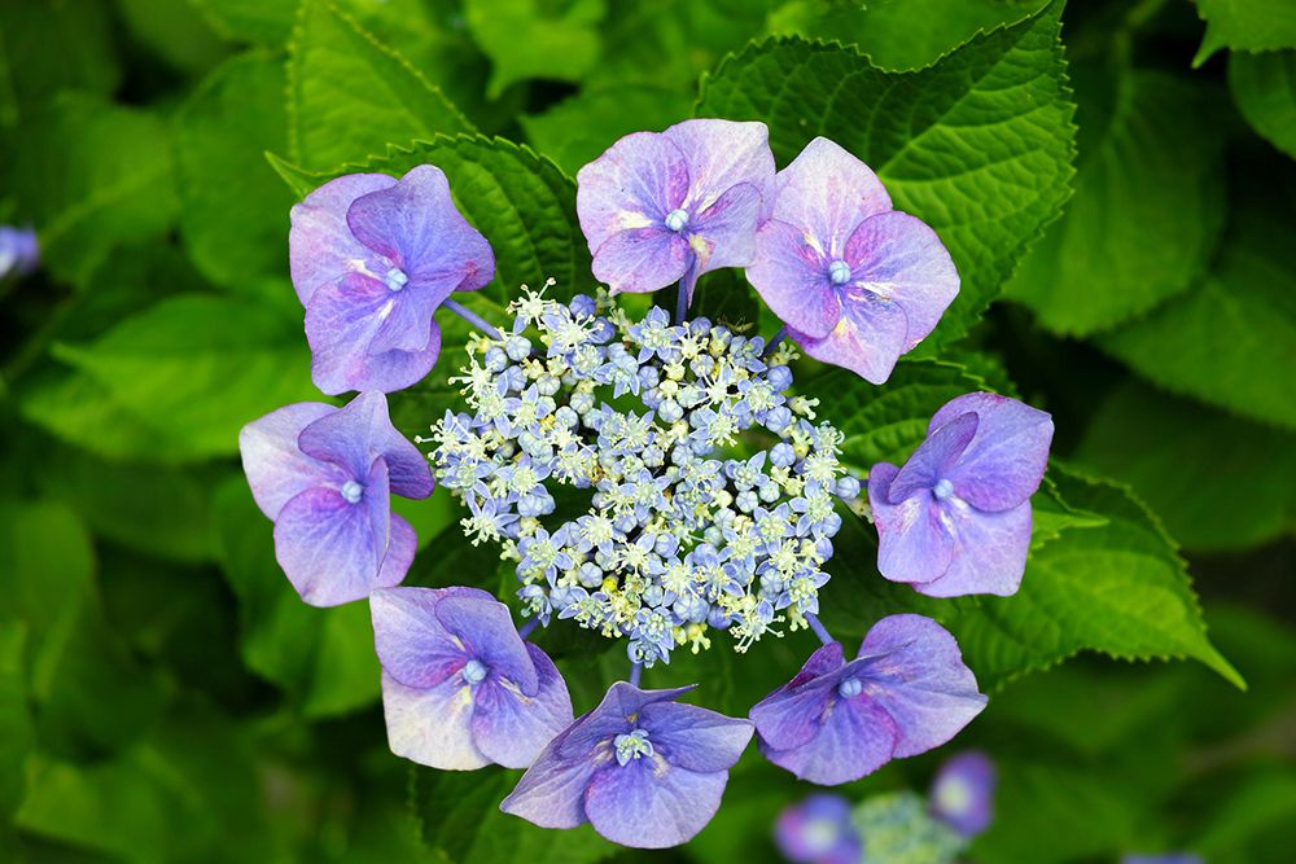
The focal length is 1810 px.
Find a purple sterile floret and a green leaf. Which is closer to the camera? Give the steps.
Purple sterile floret: pixel (633, 770), depth ≈ 24.4 cm
Green leaf: pixel (1055, 595), depth ≈ 29.1 cm
Compare the depths: 24.4 < 29.1
Answer: purple sterile floret
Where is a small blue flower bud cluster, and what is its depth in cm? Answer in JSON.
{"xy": [647, 474], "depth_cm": 24.4}
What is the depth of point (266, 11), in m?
0.346
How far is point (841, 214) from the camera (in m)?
0.248
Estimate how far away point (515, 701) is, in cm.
24.5
